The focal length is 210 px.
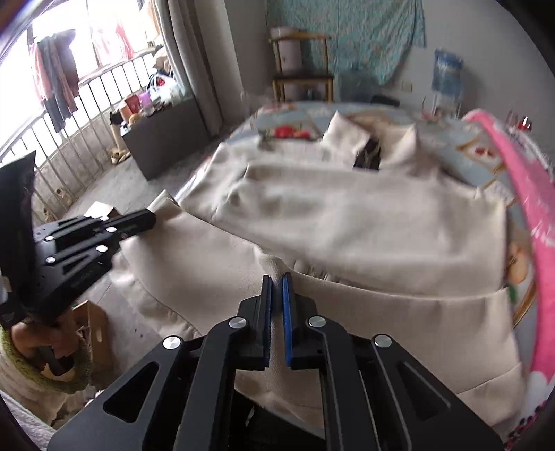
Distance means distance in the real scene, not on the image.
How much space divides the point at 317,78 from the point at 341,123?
1.081m

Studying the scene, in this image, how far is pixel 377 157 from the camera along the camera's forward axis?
309mm

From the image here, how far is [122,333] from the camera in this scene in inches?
26.54

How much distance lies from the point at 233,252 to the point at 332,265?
9.3 centimetres

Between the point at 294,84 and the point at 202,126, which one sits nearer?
the point at 294,84

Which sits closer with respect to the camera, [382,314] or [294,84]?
[382,314]

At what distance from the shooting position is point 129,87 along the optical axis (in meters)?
1.588

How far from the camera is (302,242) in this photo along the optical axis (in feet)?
0.722

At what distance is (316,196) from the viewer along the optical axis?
0.273 meters

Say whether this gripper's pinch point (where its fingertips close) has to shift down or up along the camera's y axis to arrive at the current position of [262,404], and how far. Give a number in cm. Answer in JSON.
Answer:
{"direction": "down", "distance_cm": 7.8}

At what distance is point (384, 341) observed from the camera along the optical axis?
0.061 meters

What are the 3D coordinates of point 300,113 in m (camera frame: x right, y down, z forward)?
(0.067, -0.304, 0.500)

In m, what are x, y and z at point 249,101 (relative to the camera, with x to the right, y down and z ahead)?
(-0.185, -0.967, 1.401)

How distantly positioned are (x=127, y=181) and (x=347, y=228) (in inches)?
71.03

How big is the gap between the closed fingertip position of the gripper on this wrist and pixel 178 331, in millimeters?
95

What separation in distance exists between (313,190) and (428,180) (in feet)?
0.620

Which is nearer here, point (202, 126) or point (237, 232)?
point (237, 232)

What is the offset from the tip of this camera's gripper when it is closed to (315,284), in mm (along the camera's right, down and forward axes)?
(29, 4, 25)

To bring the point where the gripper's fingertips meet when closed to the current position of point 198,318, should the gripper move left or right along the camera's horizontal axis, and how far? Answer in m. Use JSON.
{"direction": "left", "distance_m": 0.062}

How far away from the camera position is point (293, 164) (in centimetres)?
30.5

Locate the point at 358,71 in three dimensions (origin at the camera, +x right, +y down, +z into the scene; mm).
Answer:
(719, -1350, 1353)

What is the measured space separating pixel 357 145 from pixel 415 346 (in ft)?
0.984

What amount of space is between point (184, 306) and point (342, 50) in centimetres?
206.8

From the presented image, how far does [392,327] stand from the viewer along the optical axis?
0.126 m

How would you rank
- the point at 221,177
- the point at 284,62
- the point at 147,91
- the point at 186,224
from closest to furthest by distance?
the point at 186,224 < the point at 221,177 < the point at 147,91 < the point at 284,62

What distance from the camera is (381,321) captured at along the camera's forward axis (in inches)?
5.13

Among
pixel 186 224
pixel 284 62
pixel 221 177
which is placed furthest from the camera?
pixel 284 62
